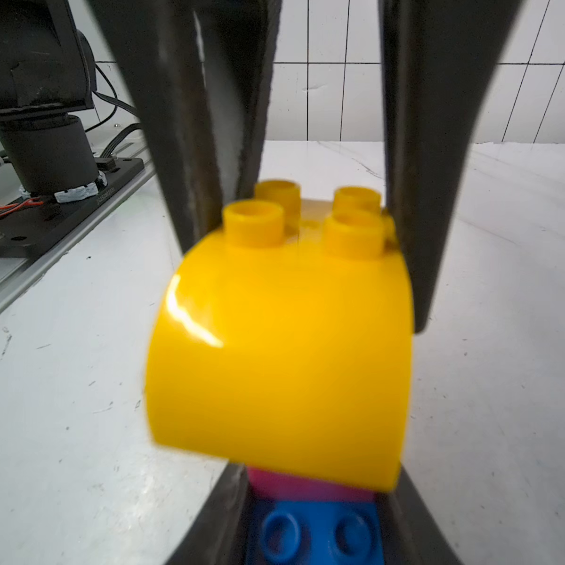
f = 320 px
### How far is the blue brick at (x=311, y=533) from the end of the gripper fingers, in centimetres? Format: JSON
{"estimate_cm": 2.7}

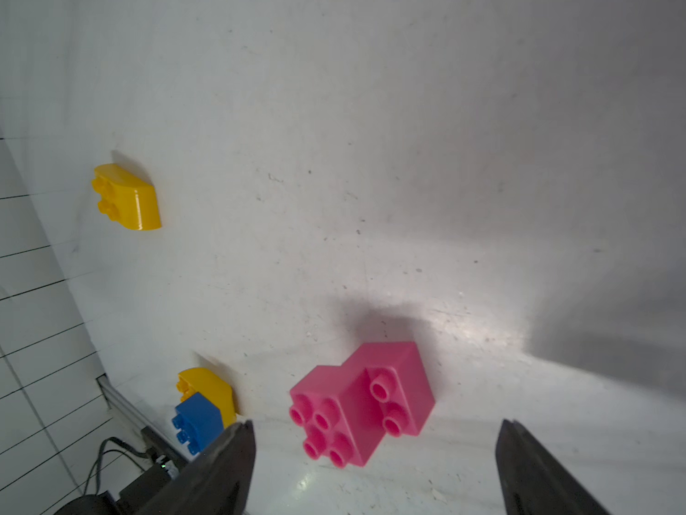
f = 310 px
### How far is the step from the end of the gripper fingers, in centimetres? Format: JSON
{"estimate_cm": 3.4}

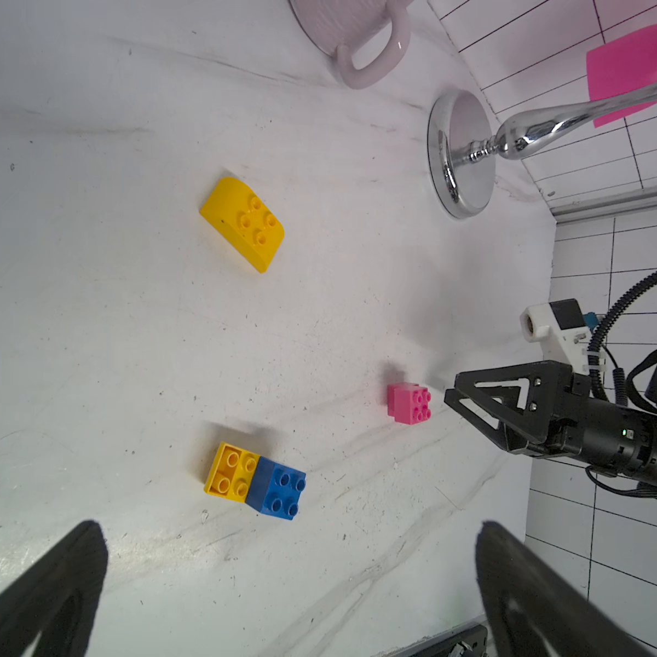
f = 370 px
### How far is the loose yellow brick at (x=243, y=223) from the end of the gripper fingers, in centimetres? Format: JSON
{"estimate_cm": 20.9}

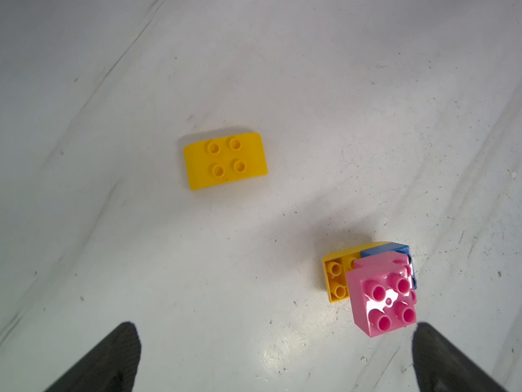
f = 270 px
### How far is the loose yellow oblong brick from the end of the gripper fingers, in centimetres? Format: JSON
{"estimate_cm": 12.9}

